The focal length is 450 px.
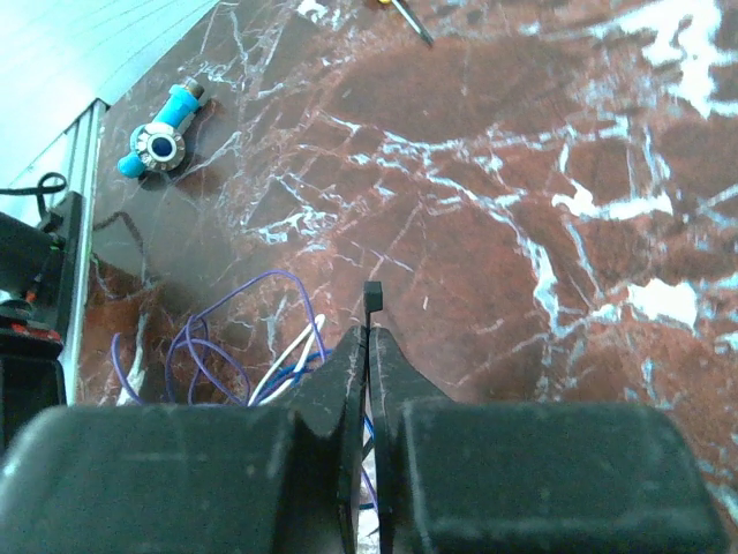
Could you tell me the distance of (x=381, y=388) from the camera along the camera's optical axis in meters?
0.092

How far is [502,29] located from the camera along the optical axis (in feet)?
0.818

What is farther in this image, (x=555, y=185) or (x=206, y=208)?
(x=206, y=208)

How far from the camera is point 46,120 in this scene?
62.7 cm

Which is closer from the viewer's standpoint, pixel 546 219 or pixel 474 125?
pixel 546 219

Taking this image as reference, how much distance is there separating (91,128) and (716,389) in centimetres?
69.2

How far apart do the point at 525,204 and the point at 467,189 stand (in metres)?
0.030

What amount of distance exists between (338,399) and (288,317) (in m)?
0.159

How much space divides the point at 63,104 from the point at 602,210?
714 mm

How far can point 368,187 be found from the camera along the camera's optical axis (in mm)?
249

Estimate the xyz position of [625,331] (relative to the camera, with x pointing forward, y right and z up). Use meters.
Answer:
(0.151, 0.085, -0.017)

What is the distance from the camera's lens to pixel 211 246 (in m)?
0.307

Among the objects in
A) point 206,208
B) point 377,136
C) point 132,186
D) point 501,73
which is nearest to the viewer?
point 501,73

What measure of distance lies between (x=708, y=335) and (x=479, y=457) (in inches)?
5.58

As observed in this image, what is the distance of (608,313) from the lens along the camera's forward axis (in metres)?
0.156

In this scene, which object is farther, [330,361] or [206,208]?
[206,208]

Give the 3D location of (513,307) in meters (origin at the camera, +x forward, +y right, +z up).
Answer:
(0.175, 0.055, -0.011)

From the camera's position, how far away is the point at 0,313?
0.662ft

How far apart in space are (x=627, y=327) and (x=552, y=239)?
45 millimetres

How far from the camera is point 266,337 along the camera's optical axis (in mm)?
240

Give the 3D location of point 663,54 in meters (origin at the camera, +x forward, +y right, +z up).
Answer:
(0.189, 0.123, 0.095)

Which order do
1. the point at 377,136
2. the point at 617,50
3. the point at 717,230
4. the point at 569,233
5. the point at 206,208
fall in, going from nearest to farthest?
the point at 717,230 → the point at 569,233 → the point at 617,50 → the point at 377,136 → the point at 206,208

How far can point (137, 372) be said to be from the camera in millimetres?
289
